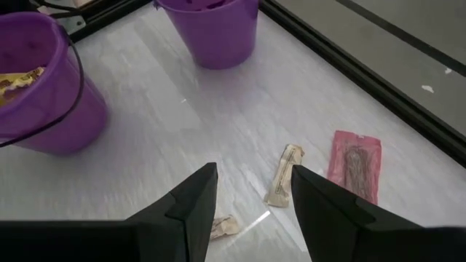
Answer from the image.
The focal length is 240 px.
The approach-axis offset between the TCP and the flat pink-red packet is 6.0 in.
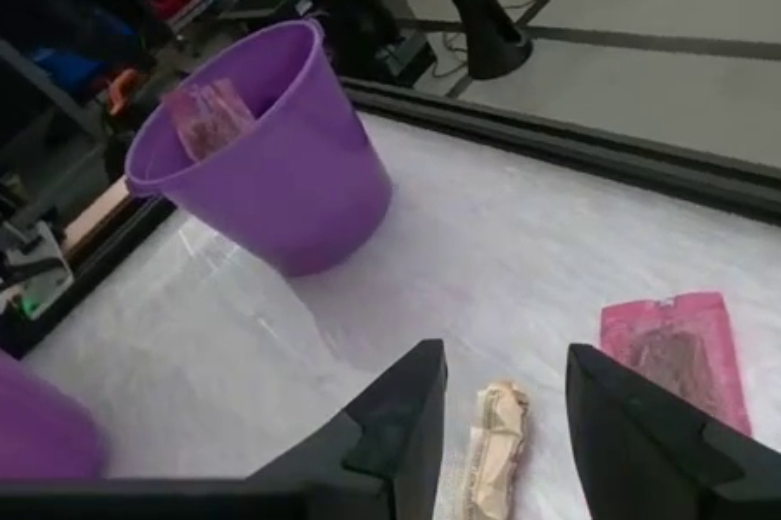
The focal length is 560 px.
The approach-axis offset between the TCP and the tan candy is 3.7 in.
